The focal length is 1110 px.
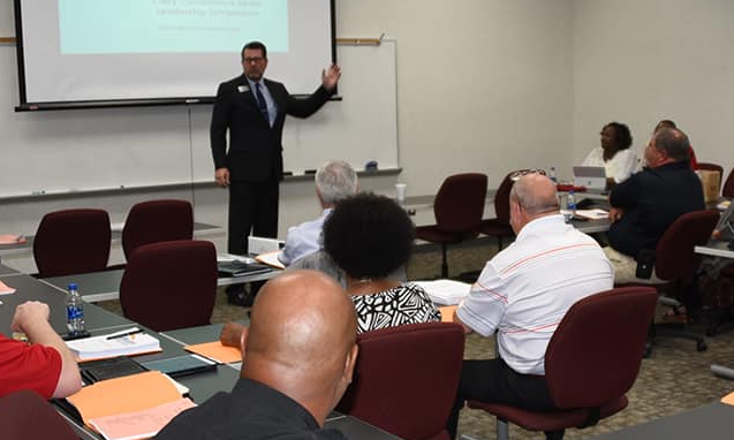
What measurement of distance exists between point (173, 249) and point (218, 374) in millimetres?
1761

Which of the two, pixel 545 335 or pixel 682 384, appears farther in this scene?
pixel 682 384

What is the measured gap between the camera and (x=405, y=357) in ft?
10.6

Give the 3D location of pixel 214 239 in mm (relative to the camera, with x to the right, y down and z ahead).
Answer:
(-1279, 168, 9605)

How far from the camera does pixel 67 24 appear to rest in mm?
8621

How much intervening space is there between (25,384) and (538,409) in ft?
5.88

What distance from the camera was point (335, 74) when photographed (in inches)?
335

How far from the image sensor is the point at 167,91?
9117 mm

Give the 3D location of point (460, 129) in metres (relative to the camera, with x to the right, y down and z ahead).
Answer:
(0.91, -0.88, 10.83)

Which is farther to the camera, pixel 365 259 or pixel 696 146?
pixel 696 146

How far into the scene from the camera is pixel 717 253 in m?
6.05

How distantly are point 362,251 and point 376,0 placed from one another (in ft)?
22.8

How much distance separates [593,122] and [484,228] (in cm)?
306

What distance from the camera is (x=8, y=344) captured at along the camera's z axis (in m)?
3.00

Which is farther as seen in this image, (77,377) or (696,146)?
(696,146)

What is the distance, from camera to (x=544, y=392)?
3.88m

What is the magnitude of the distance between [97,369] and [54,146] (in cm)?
559

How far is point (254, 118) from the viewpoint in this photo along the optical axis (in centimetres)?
833

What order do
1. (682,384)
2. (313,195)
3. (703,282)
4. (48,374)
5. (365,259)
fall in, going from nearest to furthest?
(48,374), (365,259), (682,384), (703,282), (313,195)

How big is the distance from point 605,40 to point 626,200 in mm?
4796

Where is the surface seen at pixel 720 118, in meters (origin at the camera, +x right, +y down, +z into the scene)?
(3.20, -0.93, 9.90)

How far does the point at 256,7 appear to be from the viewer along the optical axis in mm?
9404

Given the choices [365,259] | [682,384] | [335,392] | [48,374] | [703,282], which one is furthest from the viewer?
[703,282]
